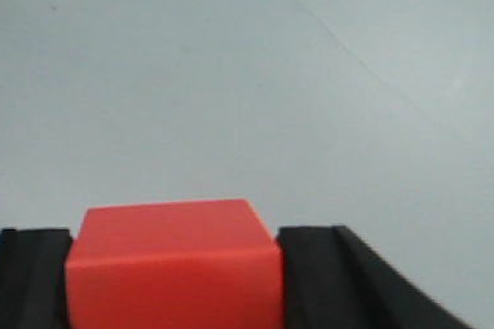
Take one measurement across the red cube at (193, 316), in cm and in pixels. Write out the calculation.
Physical size: about 3.5 cm
Opposite edges: (70, 320), (281, 314)
Apparent size = sqrt((281 - 70)^2 + (320 - 314)^2) = 211 px
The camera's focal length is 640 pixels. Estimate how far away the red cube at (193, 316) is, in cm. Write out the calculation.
Distance = focal length * physical size / apparent size = 640 * 3.5 / 211 = 10.6 cm
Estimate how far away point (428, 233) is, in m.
1.095
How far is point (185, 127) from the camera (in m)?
1.135
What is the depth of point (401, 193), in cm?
112.1
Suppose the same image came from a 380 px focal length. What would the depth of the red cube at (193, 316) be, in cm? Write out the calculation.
Distance = focal length * physical size / apparent size = 380 * 3.5 / 211 = 6.3 cm
